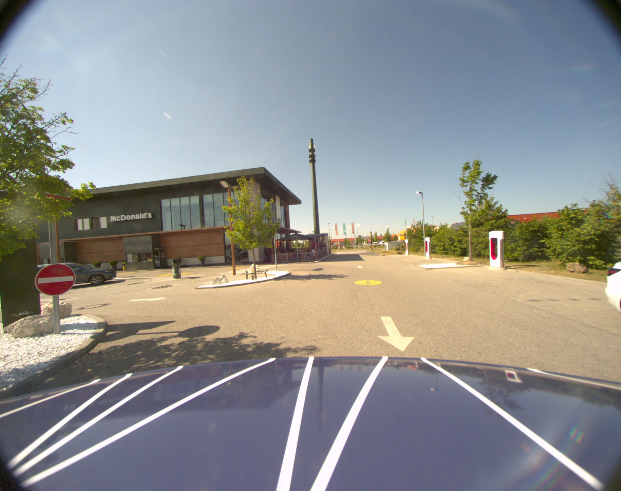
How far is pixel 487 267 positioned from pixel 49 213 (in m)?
15.7

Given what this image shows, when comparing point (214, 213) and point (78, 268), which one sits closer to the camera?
point (78, 268)

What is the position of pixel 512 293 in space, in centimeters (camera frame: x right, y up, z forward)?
(618, -139, 672)

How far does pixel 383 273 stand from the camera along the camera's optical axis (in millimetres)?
11829

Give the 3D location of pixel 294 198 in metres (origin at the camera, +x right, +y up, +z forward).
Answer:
(-2.56, 7.25, 31.83)

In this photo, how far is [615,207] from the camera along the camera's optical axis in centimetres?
744

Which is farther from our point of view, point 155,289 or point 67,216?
point 155,289

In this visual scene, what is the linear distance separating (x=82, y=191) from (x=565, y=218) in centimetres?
1546

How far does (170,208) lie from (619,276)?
29957 millimetres

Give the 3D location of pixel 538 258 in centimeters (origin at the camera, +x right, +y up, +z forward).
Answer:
(1193, -53, 1148)

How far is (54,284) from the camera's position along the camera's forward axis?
161 inches

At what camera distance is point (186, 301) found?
7501 mm

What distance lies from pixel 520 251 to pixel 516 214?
91.3 metres

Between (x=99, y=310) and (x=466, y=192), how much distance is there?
1764 cm

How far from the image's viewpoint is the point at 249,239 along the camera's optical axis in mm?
10620

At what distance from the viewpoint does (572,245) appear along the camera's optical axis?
925 cm

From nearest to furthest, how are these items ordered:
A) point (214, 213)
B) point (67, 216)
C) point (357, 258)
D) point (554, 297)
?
point (67, 216), point (554, 297), point (214, 213), point (357, 258)

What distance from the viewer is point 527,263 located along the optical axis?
1168cm

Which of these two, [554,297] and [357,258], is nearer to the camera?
[554,297]

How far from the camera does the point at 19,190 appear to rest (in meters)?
3.12

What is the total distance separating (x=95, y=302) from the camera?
9.02 metres

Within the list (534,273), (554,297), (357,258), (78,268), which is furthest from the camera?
(357,258)

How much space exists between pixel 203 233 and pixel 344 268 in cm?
1671
